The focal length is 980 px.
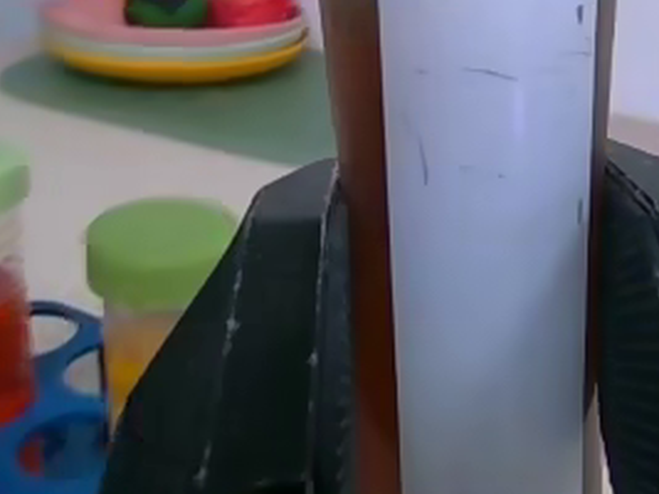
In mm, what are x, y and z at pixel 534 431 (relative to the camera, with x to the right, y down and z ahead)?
(18, 16, 88)

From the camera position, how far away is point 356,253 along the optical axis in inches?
3.46

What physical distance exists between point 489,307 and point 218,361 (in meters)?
0.027

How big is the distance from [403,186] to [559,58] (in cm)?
1.7

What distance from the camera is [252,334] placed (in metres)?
0.068

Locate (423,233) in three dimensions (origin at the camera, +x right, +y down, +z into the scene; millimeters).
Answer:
(8, -1, 82)

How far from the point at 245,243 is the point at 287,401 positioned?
18 mm

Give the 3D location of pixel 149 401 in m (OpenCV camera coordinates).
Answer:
(-0.012, 0.010, 0.065)

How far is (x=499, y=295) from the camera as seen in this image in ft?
0.270

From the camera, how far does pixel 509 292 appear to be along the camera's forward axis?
0.082m

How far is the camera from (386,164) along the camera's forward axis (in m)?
0.082

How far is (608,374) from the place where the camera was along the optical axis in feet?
0.282

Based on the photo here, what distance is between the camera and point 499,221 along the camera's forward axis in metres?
0.080

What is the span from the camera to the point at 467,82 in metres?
0.076

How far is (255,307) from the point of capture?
70mm
